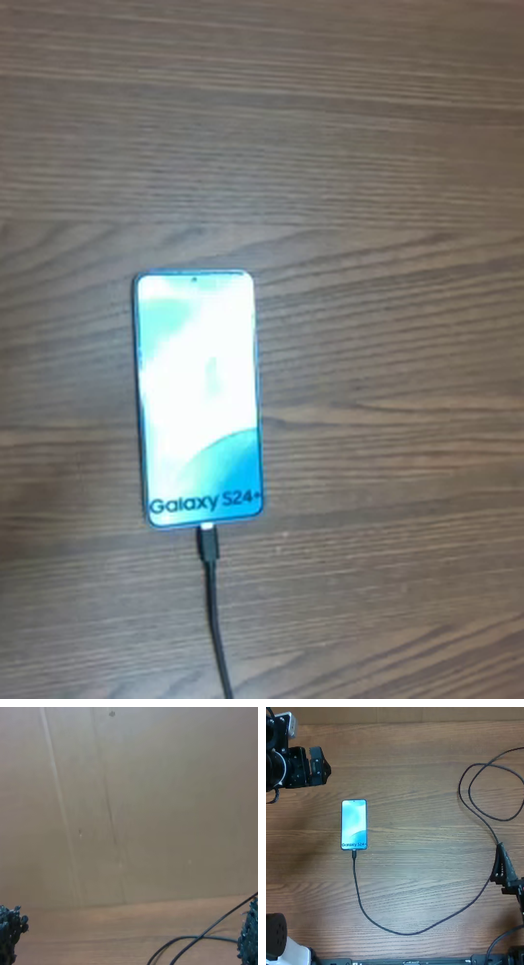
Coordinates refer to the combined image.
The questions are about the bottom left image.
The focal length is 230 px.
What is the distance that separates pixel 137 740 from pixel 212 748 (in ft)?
0.613

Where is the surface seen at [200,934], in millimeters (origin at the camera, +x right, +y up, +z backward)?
(151, -208, -487)

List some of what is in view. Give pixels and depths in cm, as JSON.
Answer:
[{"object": "plain tan wall", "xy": [229, 792], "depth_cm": 57.0}, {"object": "table", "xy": [119, 921], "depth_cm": 59.7}]

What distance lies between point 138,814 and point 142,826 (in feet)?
0.115

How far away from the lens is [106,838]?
659 mm

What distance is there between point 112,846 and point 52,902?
0.890 feet

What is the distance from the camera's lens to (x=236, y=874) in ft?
1.985

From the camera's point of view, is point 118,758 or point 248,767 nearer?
point 248,767

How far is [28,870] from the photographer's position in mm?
730

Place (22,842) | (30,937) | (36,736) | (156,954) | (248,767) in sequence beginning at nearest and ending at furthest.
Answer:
(156,954) < (248,767) < (30,937) < (36,736) < (22,842)

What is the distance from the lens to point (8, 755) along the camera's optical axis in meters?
0.671

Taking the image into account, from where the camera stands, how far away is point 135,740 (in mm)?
592

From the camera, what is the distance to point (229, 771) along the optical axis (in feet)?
1.838

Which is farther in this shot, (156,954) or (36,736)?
(36,736)

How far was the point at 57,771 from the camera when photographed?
651 mm

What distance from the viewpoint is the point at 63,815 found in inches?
26.45

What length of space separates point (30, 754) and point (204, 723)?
47.3cm

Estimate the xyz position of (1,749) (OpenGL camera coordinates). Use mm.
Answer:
(-367, 250, -671)
